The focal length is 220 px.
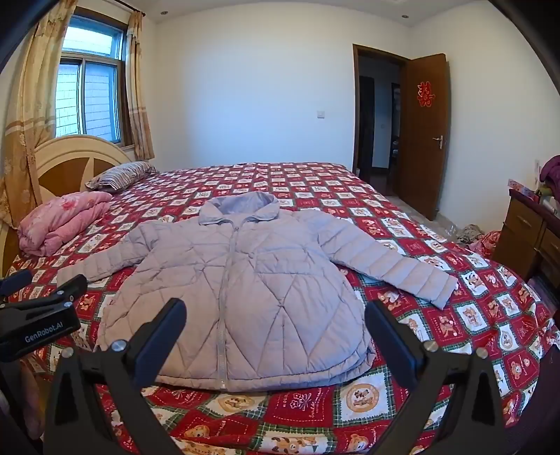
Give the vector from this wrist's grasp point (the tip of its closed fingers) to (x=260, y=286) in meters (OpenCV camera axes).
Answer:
(-0.023, 0.047, 0.246)

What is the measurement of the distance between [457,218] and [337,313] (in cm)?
226.7

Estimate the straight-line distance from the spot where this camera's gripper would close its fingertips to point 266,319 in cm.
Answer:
21.3

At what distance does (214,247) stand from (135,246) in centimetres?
26.1

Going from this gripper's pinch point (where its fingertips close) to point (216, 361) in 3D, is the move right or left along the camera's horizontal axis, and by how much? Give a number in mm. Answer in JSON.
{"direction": "left", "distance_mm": 88}

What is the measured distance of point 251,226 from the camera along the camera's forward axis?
0.617 meters

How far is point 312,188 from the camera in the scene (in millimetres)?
1028

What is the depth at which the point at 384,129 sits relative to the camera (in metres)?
3.555

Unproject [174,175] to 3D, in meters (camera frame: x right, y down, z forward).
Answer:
(-0.784, -0.508, 1.524)

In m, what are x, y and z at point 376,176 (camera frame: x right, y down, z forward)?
(2.063, -1.262, 3.823)

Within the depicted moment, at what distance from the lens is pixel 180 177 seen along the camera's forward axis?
142.0 centimetres

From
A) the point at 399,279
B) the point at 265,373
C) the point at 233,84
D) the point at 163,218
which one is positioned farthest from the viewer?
the point at 233,84

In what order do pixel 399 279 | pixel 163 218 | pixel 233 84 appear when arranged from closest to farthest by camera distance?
pixel 399 279
pixel 163 218
pixel 233 84

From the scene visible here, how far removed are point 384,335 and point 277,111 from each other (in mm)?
2558

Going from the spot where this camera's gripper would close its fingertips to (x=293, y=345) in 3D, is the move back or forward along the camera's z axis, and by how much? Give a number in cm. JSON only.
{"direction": "forward", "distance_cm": 16.2}

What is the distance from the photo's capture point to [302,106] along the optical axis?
2.130 m

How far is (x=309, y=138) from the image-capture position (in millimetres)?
2325

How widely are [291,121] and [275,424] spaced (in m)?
2.584

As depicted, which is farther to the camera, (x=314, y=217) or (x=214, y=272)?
(x=314, y=217)

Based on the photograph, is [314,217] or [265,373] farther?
[314,217]

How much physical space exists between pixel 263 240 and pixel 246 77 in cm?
234.3

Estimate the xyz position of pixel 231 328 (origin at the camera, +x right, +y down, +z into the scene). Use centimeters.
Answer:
(-6.7, 14.4, 32.1)

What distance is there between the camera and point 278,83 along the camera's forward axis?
1.975 m

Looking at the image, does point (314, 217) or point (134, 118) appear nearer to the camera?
point (314, 217)

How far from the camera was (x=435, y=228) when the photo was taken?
5.997 feet

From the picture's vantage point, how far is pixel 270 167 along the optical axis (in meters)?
1.512

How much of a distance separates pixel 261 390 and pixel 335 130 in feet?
8.701
